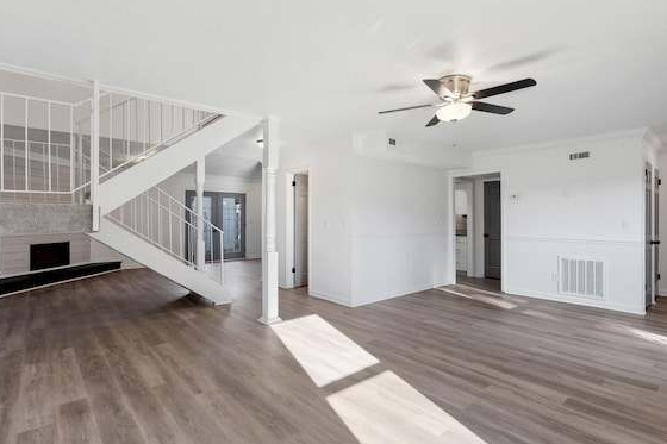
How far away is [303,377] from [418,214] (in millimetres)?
3984

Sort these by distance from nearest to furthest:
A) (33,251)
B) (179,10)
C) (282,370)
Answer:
(179,10), (282,370), (33,251)

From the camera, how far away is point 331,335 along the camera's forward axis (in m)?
3.88

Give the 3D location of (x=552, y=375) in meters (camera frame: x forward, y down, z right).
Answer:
(2.91, 1.26, 1.80)

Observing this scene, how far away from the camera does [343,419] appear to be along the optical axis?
2.30 meters

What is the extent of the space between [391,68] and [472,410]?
257 centimetres

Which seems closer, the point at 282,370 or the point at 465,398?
the point at 465,398

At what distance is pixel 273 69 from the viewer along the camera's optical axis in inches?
114

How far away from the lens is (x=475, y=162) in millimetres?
6449

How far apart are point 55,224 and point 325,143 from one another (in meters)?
3.59

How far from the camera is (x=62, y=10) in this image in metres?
2.09

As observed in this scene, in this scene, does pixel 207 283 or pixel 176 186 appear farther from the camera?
pixel 176 186

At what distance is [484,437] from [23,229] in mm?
3576

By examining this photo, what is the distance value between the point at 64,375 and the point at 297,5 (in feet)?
10.9

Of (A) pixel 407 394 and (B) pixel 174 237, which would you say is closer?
(A) pixel 407 394

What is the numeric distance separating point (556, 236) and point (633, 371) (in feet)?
9.36

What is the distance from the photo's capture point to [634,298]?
15.5 ft

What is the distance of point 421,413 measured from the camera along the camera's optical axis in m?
2.36

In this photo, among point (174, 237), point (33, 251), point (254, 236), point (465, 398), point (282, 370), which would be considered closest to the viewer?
point (465, 398)

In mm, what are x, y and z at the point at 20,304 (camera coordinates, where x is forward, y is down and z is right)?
(5315, 1211, -4606)

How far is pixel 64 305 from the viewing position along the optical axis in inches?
206

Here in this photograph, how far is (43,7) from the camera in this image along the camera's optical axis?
208cm

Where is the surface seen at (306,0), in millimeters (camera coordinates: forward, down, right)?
(1965, -1225, -147)
